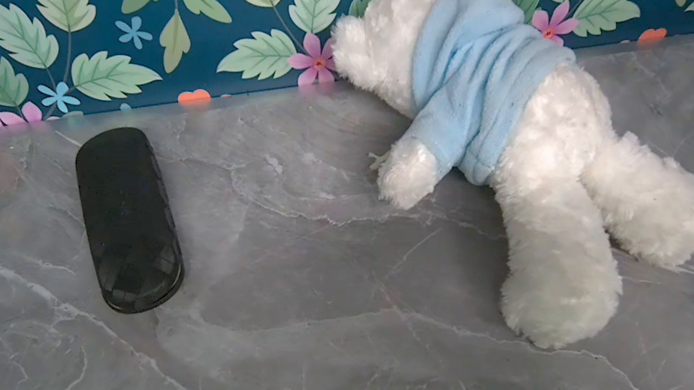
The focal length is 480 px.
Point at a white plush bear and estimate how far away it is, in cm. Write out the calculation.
Location: (525, 130)
Endpoints: (366, 9), (615, 263)
Apparent size = √((615 − 366)² + (263 − 9)²) = 356 px
Real size ≈ 25.4 cm
Depth = focal length × real size / apparent size = 480 × 25.4 / 356 = 34.2 cm
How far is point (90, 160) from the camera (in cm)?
38.9
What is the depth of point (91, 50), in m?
0.432
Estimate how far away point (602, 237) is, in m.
0.317
